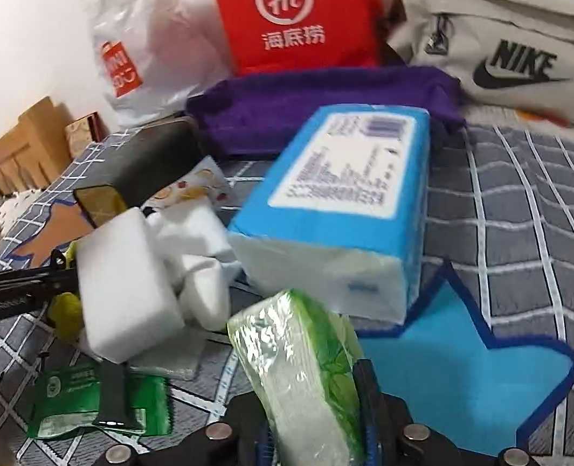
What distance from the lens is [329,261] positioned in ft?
0.488

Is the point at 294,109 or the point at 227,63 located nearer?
the point at 294,109

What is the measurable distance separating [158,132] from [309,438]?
0.308 metres

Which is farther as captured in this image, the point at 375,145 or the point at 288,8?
the point at 288,8

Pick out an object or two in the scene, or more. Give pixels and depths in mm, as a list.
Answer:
- blue tissue pack (338, 220): 151 mm
- green packet (96, 397): 161 mm
- green tissue pack (306, 392): 84 mm
- grey Nike bag (516, 58): 302 mm

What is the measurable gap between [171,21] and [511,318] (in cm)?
57.6

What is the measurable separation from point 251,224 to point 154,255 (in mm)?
60

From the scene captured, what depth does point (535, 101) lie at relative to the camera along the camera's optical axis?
1.053ft

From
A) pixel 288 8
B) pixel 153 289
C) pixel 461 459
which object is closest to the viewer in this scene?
pixel 461 459

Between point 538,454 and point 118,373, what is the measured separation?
0.715ft

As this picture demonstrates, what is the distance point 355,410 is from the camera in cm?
8.4

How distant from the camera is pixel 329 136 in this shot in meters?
0.213

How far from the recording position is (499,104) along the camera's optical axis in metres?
0.355

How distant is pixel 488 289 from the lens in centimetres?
16.3

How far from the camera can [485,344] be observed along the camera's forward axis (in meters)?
0.138

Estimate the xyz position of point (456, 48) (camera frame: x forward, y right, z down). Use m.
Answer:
(0.341, 0.207, -0.249)

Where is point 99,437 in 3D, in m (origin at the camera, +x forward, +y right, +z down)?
(0.146, -0.116, 0.114)

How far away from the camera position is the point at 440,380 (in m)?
0.131
